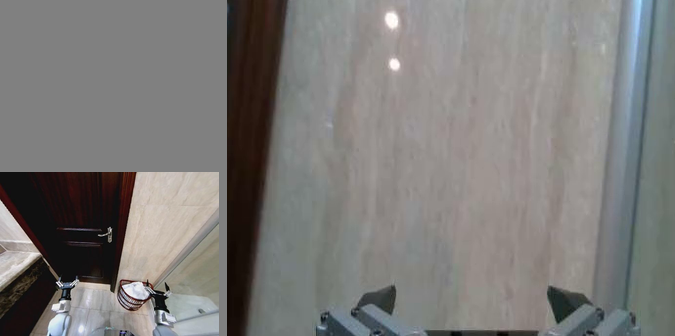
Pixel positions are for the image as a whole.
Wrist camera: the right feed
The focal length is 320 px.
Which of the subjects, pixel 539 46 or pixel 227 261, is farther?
pixel 539 46

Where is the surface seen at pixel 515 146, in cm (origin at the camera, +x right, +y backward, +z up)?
(9.9, -48.6, 2.5)

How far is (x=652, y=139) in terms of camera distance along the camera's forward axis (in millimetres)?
486

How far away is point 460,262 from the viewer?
463 mm

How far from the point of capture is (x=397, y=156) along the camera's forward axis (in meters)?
0.457

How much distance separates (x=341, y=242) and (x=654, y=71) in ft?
1.650

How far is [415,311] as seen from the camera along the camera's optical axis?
44.9 centimetres

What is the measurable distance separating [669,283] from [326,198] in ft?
1.786

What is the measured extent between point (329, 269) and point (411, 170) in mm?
152

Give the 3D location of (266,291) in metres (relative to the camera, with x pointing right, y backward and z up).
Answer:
(-0.245, -0.420, -0.123)

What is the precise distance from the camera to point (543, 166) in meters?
0.492

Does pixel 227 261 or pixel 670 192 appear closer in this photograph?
pixel 227 261

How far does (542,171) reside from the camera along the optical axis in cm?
49.2

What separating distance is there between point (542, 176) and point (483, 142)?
10.1 cm

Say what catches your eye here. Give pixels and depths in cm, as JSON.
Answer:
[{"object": "metal strip", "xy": [619, 147], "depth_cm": 49.3}]

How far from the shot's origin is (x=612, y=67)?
52.0 centimetres

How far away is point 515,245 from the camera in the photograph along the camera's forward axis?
1.569 feet
